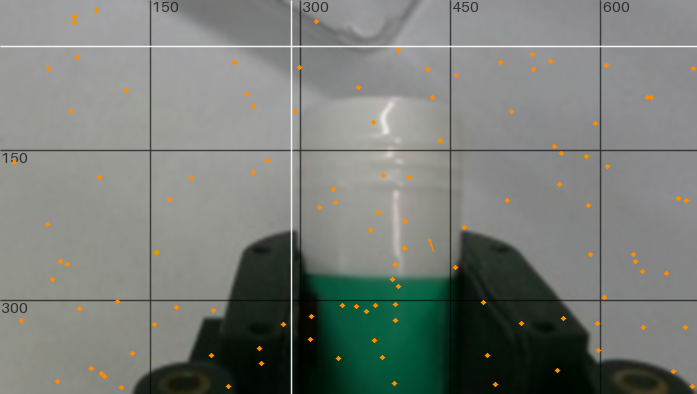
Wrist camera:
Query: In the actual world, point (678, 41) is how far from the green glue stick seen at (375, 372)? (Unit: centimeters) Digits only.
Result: 12.8
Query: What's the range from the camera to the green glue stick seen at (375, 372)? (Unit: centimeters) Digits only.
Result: 7.6
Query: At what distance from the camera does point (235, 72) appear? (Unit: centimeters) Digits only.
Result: 17.0
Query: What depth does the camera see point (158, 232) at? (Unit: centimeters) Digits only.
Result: 16.1
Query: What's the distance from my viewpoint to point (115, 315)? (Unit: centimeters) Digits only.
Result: 15.7
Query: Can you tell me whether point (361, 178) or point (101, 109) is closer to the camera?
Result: point (361, 178)
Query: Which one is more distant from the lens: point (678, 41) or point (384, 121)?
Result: point (678, 41)
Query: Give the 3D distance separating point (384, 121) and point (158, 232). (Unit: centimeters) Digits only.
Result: 10.0
